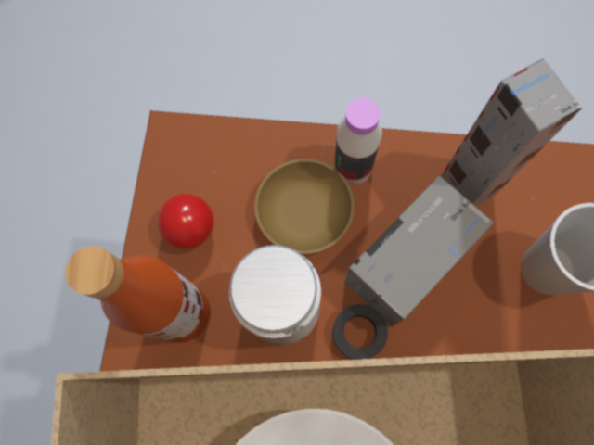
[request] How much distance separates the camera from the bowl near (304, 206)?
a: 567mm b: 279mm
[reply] a
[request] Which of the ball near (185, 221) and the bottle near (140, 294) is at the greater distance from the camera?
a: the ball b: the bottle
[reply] a
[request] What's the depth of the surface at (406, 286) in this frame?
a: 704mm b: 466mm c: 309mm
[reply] b
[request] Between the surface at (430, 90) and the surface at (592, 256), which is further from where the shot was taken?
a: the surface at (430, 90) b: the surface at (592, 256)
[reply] a
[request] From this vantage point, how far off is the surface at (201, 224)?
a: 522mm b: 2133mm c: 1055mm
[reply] a
